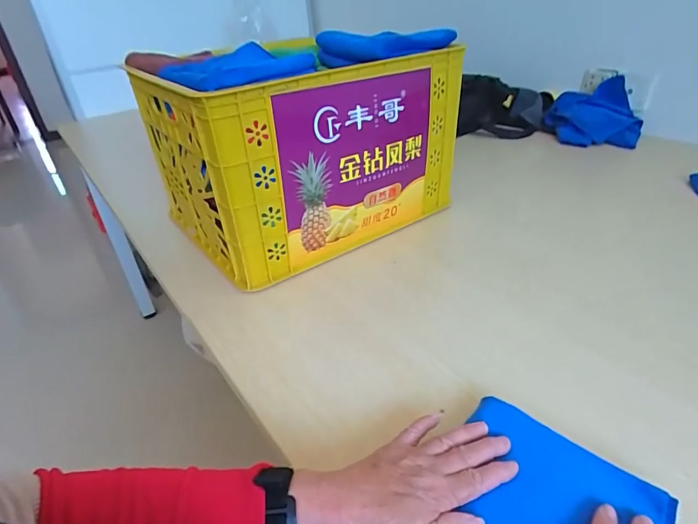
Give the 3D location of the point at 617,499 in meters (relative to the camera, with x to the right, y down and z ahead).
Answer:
(0.212, 0.188, 0.340)

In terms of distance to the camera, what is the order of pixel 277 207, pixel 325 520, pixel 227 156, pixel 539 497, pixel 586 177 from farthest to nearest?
pixel 586 177, pixel 277 207, pixel 227 156, pixel 539 497, pixel 325 520

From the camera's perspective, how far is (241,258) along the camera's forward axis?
25.00 inches

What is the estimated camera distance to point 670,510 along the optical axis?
336 mm

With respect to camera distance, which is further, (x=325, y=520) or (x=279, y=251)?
(x=279, y=251)

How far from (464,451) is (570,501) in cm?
8.6

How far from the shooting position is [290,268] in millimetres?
690

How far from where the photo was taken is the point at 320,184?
0.650m

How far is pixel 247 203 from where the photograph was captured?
595 millimetres

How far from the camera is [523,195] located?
1133mm

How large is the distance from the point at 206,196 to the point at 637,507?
2.019ft

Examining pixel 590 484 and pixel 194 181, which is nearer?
pixel 590 484

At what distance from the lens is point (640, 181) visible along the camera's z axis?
112.3 cm

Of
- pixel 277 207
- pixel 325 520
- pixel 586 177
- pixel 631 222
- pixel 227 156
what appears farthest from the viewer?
pixel 586 177

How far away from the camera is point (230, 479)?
0.328m

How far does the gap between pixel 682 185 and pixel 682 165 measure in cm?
5.5

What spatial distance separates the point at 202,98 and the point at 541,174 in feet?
3.255

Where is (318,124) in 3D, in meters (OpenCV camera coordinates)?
(-0.046, -0.201, 0.628)

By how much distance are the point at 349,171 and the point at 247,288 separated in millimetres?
241

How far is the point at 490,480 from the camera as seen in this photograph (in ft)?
1.147

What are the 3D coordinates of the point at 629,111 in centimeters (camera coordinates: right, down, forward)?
(83.4, -44.8, 127.9)

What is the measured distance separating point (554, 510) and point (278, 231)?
1.553ft
